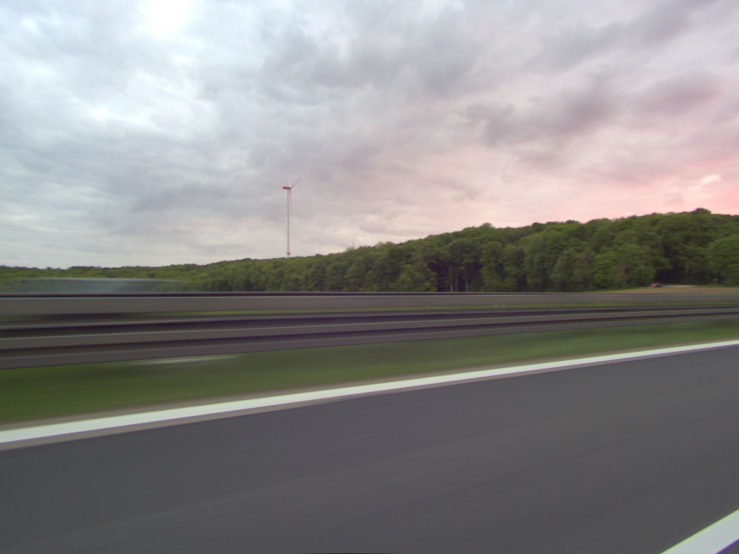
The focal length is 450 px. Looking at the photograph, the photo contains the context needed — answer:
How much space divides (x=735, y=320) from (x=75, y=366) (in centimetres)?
1836

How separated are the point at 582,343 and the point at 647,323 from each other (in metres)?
3.90

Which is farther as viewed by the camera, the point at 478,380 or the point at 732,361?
the point at 732,361

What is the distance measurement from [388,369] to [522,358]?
113 inches

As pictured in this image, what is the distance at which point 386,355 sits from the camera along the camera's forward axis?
766 cm

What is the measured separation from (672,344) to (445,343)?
5830 mm

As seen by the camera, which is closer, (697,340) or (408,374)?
(408,374)

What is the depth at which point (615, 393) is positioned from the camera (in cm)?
626

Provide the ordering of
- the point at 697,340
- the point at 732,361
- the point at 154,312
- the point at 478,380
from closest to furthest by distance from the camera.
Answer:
the point at 154,312, the point at 478,380, the point at 732,361, the point at 697,340

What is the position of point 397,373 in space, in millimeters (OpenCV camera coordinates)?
(418, 1400, 6863)

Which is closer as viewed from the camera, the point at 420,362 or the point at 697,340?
the point at 420,362

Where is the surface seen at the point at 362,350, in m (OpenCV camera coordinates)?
(-0.13, 1.23, 7.89)

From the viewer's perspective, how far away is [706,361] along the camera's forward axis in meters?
8.99

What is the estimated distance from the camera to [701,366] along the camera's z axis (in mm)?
8395

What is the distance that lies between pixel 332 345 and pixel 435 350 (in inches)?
91.3

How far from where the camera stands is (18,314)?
482 cm

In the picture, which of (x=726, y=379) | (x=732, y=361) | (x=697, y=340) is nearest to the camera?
(x=726, y=379)

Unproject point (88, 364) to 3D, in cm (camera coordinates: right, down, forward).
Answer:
(-318, 95, 500)

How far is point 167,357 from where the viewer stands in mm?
5441

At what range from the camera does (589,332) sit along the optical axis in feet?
36.1

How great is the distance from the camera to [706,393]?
6461 millimetres

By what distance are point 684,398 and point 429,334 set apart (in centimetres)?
357

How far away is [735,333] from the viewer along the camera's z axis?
13395mm
